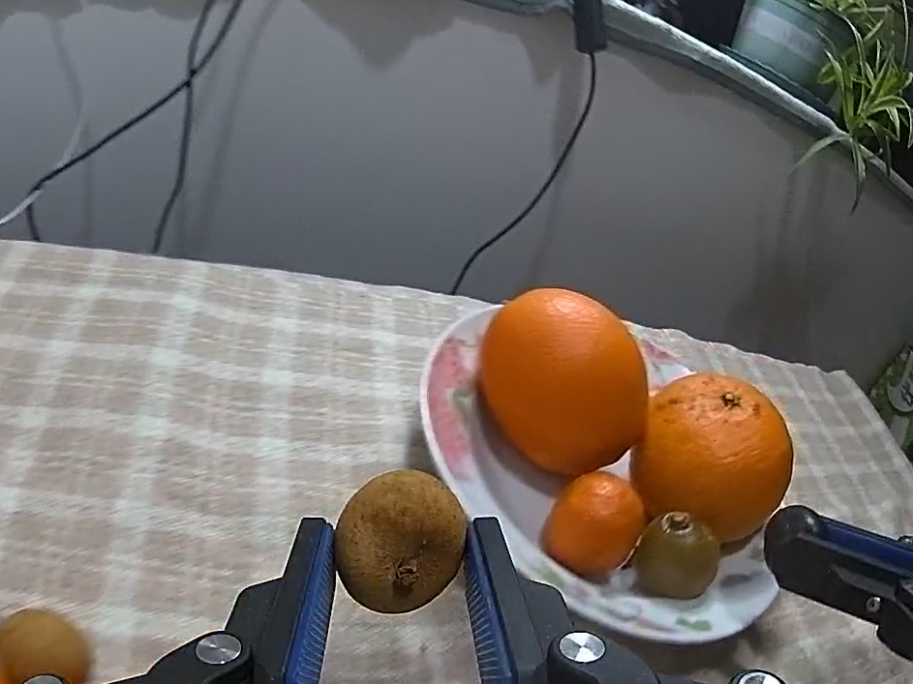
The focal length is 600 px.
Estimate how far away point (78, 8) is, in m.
0.314
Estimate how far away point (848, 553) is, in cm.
14.0
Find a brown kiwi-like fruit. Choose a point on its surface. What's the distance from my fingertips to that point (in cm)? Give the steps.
Where the fingertips would meet: at (399, 537), depth ≈ 13.1 cm
Brown kiwi-like fruit: at (401, 539), depth ≈ 11.2 cm
Forward = object depth − fingertip depth = 11.2 − 13.1 = -1.9 cm
Right of the fingertips ≈ 0.0 cm
Down from the fingertips ≈ -0.5 cm
Straight-line distance = √(forward² + right² + down²) = √((-1.9)² + 0.0² + (-0.5)²) = 2.0 cm
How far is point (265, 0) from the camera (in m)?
0.341
